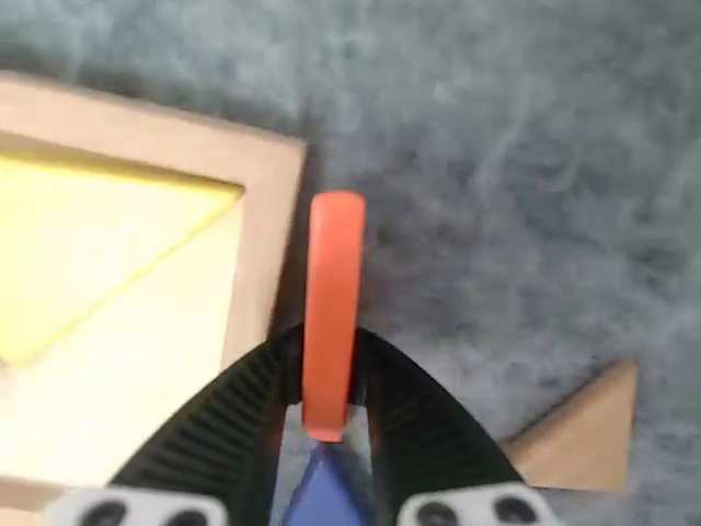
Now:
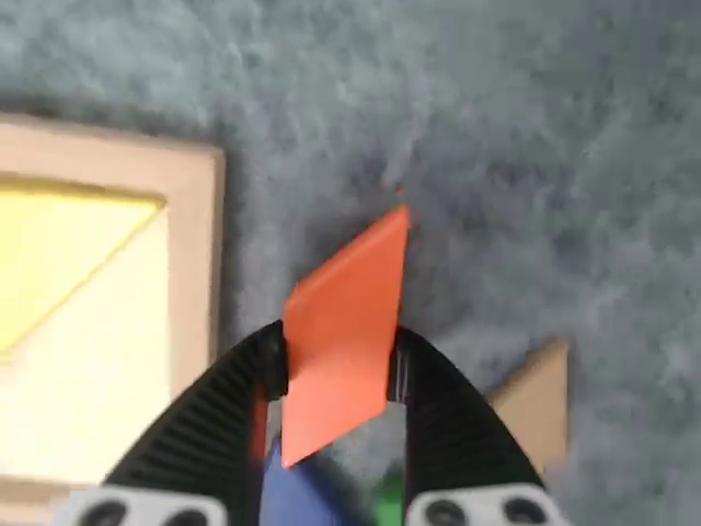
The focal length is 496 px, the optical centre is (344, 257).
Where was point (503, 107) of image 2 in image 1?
[599, 116]
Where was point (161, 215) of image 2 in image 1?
[238, 205]
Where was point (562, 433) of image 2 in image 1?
[623, 458]
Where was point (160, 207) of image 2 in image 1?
[238, 196]
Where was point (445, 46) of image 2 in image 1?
[549, 50]
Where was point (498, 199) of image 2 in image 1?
[583, 210]
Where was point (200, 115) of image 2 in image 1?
[289, 105]
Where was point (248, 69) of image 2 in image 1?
[345, 60]
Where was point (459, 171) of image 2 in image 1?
[547, 178]
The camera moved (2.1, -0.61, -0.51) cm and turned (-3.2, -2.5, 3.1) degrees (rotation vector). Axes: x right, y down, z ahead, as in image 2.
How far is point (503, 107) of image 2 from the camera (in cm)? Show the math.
Match in image 1: (599, 116)
Lens distortion: small
With the camera's turn undone = (599, 116) rotated by (3.2, 2.5, -3.1) degrees = (623, 67)
Shift in x = 623 - 503 = 120 px
Pixels from centre = 623 - 344 = 279 px
Depth = (focal length * move right - pixels from centre * move ahead) / shift = (496 * 2.1 - 279 * (-0.51)) / 120 = (1041.6 - (-142.29)) / 120 = 1183.89 / 120 = 9.9 cm
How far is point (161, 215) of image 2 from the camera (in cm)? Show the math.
Match in image 1: (238, 205)
Lens distortion: small
With the camera's turn undone = (238, 205) rotated by (3.2, 2.5, -3.1) degrees = (256, 183)
Shift in x = 256 - 161 = 95 px
Pixels from centre = 256 - 344 = -88 px
Depth = (focal length * move right - pixels from centre * move ahead) / shift = (496 * 2.1 - (-88) * (-0.51)) / 95 = (1041.6 - 44.88) / 95 = 996.72 / 95 = 10.5 cm
